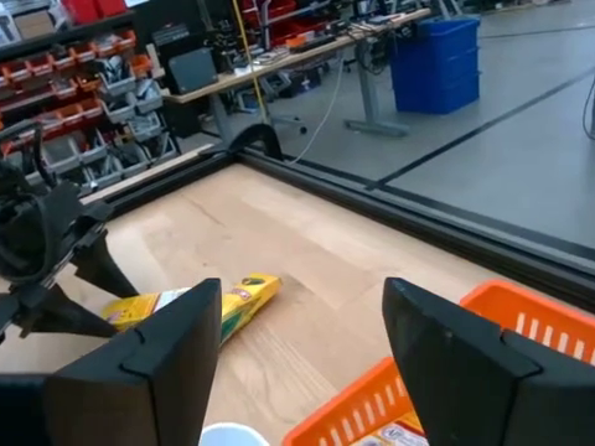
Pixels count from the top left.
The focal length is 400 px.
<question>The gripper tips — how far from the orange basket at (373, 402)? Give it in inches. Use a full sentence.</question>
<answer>Measured at the fingertips, my distance to the orange basket at (373, 402) is 4.7in.</answer>
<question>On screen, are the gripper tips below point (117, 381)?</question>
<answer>No.</answer>
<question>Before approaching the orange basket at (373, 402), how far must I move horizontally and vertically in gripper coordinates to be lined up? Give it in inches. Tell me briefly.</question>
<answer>It's 1.7in right and 3.7in down in the gripper's frame.</answer>
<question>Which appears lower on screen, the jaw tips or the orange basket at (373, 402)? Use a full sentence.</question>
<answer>The orange basket at (373, 402) is lower in the photo.</answer>
